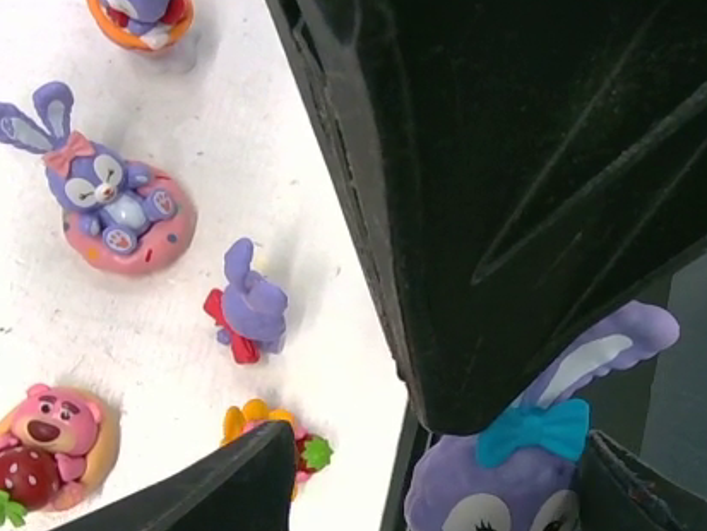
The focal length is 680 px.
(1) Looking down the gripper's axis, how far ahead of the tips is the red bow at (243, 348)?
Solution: ~144 mm
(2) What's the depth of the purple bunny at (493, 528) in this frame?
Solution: ~128 mm
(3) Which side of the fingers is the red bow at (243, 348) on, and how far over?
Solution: left: 107 mm
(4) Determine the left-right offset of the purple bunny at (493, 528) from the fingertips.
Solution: right: 13 mm
